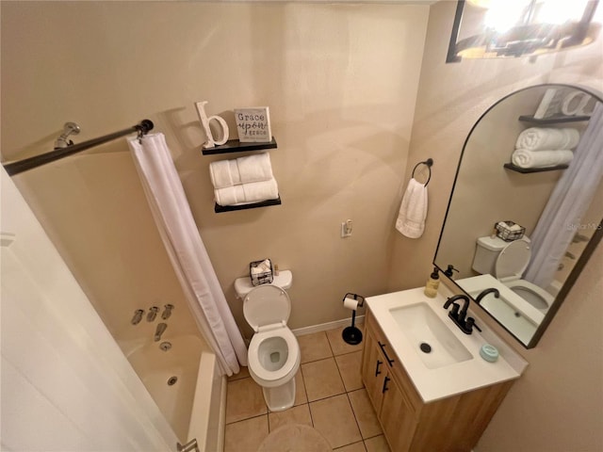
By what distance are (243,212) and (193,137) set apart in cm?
51

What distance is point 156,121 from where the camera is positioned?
4.13 ft

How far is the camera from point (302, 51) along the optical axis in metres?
1.26

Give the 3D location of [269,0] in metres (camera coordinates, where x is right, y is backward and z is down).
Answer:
(-0.15, -1.14, -1.05)

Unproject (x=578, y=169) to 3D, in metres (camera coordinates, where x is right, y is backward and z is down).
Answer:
(0.93, -0.82, -0.19)

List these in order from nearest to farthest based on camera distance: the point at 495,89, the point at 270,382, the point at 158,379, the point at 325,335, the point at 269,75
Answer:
the point at 495,89
the point at 269,75
the point at 270,382
the point at 158,379
the point at 325,335

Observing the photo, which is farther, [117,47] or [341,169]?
[341,169]

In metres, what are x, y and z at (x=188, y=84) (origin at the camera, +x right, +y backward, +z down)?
(-0.56, -1.22, -0.70)

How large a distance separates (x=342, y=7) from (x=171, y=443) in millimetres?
1946

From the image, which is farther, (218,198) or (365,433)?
(365,433)

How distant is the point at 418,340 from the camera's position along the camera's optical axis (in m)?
1.39

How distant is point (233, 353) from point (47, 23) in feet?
6.60

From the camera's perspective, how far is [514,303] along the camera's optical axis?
1082 mm

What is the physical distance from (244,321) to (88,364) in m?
1.57

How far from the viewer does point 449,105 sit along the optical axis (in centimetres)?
127

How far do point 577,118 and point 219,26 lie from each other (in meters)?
1.46

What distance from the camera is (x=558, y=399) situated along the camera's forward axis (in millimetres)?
942

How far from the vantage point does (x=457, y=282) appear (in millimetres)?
1354

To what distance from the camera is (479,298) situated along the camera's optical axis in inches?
48.1

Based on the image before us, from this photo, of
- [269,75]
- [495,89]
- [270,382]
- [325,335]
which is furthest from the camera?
[325,335]

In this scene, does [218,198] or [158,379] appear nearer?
[218,198]

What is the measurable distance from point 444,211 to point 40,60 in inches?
81.5

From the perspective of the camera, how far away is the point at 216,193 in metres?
1.37
